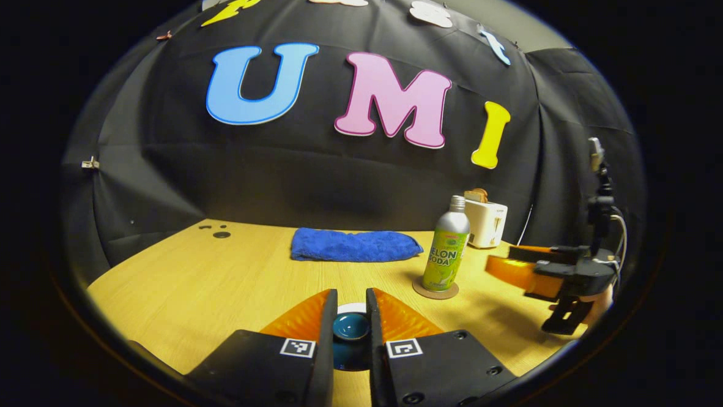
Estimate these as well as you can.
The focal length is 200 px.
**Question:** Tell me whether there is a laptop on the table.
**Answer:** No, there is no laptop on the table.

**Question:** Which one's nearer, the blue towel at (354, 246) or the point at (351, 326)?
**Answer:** The point at (351, 326).

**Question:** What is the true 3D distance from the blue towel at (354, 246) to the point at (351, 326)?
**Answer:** Approximately 0.363 m.

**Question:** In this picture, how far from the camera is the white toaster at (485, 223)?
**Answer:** Approximately 0.531 m.

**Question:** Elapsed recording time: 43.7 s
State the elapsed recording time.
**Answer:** The elapsed recording time is 43.7 seconds.

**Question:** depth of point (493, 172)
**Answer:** Approximately 0.664 m.

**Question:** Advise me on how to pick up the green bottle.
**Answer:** Grip it around the middle of its body and lift it straight up, keeping it upright.

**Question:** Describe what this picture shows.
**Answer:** A fisheye view shows a gripper with orange fingers over a wooden table holding a folded blue cloth, a green melon soda bottle and a white toaster-like object, with colourful letters on a black backdrop and another gripper at the right.

